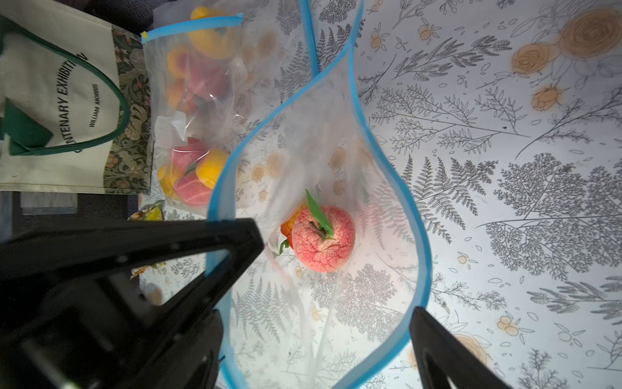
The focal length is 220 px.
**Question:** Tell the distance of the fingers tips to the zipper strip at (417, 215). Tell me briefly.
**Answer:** Something like 194 mm.

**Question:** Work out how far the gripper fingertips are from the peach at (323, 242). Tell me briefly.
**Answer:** 145 mm.

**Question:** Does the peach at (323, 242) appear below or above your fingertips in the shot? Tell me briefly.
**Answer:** In the shot, the peach at (323, 242) is above the fingertips.

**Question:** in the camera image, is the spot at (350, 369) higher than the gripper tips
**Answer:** No.

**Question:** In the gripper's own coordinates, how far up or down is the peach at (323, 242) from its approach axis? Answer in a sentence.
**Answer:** You'd move 62 mm down.

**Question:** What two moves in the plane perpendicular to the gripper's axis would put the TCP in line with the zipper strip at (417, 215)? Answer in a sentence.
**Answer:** You'd move 115 mm right and 41 mm down.

